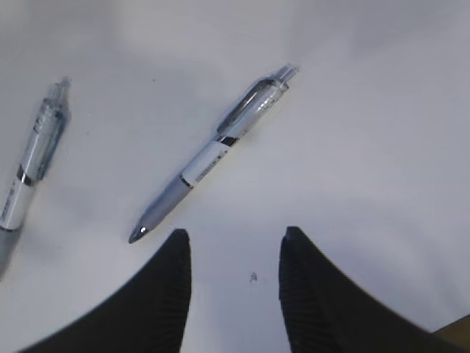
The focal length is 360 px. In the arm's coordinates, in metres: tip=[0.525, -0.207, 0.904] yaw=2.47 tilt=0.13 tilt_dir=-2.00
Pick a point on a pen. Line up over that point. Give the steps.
Pen: pixel (269, 88)
Where the gripper would land: (235, 151)
Error right in the picture ≈ 0.020 m
Error up in the picture ≈ 0.039 m
Picture right, in the arm's axes = (cos(yaw), sin(yaw)) = (cos(2.47), sin(2.47)) = (-0.783, 0.622)
Picture up, in the arm's axes = (-sin(yaw), cos(yaw)) = (-0.622, -0.783)
Move = error right × picture right + error up × picture up = 0.020 × (-0.783, 0.622) + 0.039 × (-0.622, -0.783) = (-0.040, -0.018) m
Target = tip + move = (0.525, -0.207) + (-0.040, -0.018) = (0.485, -0.225) m
Length of the move = √((-0.040)² + (-0.018)²) = 0.044 m
Lined up before the move (within 0.02 m)? 0.044 ≥ 0.02, so no
